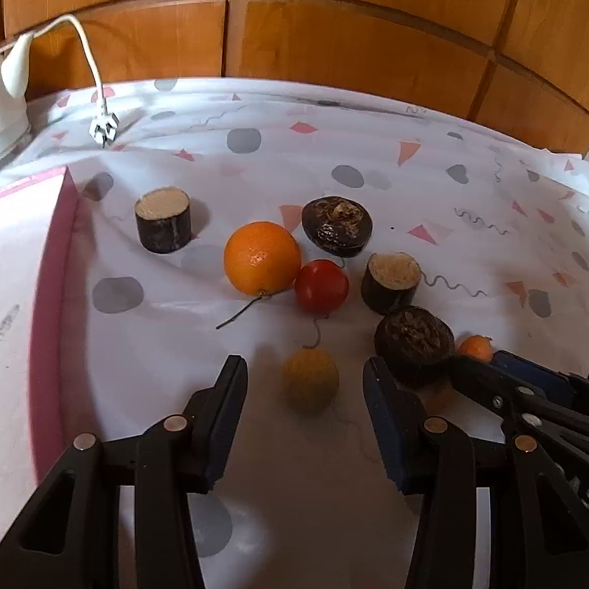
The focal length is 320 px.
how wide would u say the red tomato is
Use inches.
1.1 in

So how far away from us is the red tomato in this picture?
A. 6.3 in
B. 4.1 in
A

